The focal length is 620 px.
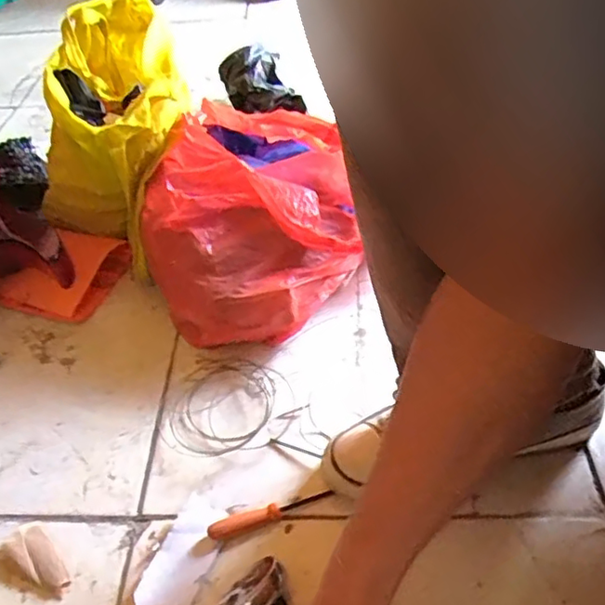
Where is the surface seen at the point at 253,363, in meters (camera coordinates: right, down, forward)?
(-0.052, 0.064, 0.649)

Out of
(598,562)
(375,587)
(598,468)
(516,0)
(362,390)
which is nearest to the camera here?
(375,587)

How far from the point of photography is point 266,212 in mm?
644

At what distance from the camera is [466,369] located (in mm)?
363

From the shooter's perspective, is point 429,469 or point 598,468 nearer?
point 429,469

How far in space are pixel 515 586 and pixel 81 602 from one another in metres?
0.345

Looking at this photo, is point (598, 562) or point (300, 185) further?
point (300, 185)

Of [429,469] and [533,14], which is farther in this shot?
[533,14]

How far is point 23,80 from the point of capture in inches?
49.38

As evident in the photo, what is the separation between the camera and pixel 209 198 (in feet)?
2.081

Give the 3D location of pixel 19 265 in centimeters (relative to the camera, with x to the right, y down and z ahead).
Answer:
(-34.6, -4.5, 74.4)

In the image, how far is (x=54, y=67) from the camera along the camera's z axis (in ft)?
2.258

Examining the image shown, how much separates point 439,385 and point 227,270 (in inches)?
12.57

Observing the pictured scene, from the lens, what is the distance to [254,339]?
66.0 cm

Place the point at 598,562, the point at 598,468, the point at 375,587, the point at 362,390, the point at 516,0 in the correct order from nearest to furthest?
the point at 375,587 < the point at 598,562 < the point at 598,468 < the point at 362,390 < the point at 516,0

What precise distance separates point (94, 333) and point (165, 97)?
0.279 metres

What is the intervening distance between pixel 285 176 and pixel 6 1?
1.352 m

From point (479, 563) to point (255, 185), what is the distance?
1.346 feet

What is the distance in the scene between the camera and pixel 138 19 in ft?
2.527

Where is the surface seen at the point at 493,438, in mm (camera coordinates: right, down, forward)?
(111, 79, 365)

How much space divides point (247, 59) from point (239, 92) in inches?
2.09

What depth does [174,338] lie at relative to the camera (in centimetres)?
69.4

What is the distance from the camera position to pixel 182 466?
575 millimetres
